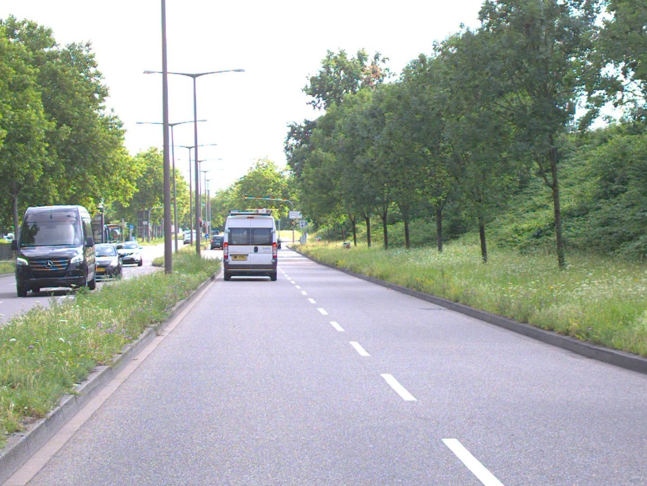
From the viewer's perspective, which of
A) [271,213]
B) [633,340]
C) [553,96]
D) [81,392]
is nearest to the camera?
[81,392]

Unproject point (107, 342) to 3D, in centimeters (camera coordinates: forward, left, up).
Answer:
(1766, 242, -111)

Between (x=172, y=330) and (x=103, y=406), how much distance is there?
33.7 ft

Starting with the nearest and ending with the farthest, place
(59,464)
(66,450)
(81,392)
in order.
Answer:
(59,464) → (66,450) → (81,392)

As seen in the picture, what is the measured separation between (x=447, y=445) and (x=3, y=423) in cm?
347

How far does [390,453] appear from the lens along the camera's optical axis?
11.6 meters

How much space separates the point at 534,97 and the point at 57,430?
38.3 m

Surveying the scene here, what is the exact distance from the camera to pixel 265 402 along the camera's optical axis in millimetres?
15065

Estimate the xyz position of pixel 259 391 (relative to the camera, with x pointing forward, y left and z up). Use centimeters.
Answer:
(1599, 64, -150)

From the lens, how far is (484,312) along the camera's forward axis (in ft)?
108

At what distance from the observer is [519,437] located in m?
12.6

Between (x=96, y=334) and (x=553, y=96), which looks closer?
(x=96, y=334)

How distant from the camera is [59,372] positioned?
48.3 feet

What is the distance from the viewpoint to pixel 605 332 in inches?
879

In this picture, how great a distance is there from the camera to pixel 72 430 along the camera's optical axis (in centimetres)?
1248

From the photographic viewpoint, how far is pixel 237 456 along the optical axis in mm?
11385

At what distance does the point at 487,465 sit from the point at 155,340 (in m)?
11.0

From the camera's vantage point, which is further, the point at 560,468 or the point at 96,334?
the point at 96,334

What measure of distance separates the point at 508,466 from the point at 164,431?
3165 mm

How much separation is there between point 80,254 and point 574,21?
15670mm

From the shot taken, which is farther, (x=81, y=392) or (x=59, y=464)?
(x=81, y=392)

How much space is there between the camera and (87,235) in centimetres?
4810

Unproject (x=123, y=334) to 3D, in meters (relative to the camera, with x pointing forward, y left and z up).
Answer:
(20.45, 2.60, -1.18)
